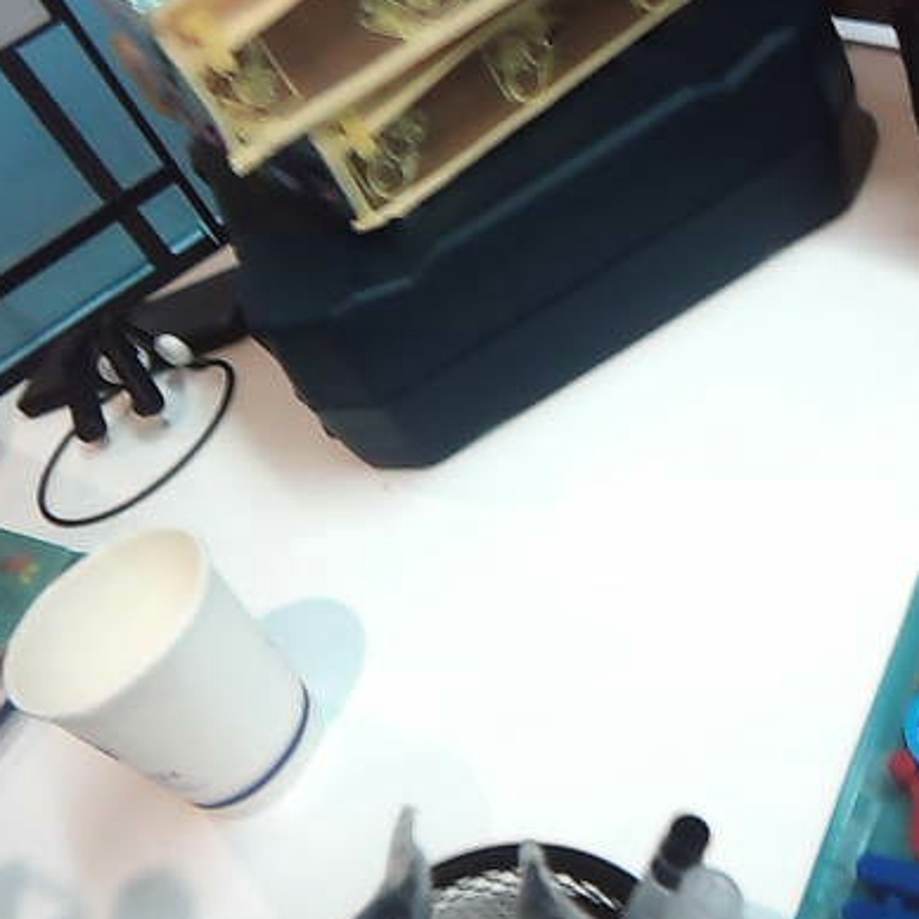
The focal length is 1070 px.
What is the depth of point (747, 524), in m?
0.378
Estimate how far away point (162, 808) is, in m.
0.393
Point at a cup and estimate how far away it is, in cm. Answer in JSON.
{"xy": [188, 650], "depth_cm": 32.4}
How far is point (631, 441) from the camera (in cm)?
43.5
